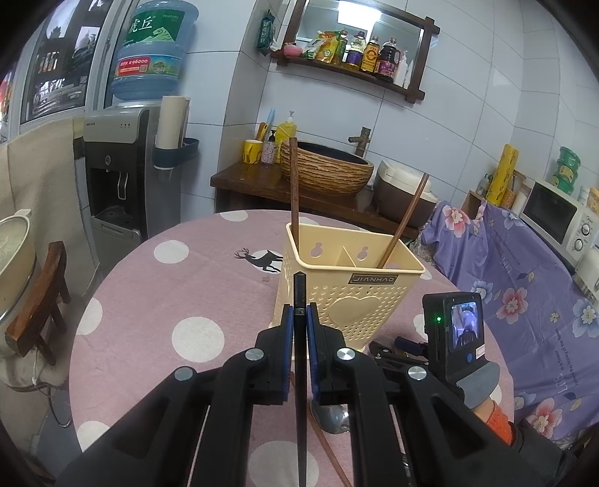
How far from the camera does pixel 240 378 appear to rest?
0.06 meters

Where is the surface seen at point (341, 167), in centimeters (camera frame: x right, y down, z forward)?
(13.7, -28.1, 72.6)

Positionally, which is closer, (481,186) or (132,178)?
(132,178)

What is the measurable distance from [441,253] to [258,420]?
0.82 m

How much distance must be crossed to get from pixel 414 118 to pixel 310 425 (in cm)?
127.8

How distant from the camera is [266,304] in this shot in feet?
1.09

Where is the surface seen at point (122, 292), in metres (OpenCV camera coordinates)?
(-0.268, 0.061, 0.267)

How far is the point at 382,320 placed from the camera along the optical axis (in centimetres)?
25.2

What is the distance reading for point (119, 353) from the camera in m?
0.19

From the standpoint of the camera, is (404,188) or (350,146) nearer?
(404,188)

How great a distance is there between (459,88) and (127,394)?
1.59 metres

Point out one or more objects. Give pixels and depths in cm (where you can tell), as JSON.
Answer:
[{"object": "pink dotted table", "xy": [150, 292], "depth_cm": 28.6}, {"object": "wooden chair", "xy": [41, 300]}, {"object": "cream utensil holder", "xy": [348, 289], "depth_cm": 20.2}, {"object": "black chopstick", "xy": [300, 360], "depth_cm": 11.3}]

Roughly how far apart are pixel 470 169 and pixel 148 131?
5.039 feet

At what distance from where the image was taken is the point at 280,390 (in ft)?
0.21

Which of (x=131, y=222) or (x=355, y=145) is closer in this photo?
(x=131, y=222)

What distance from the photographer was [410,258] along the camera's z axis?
0.24m

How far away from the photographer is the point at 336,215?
0.78 m

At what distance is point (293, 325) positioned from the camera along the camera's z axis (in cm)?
10.1
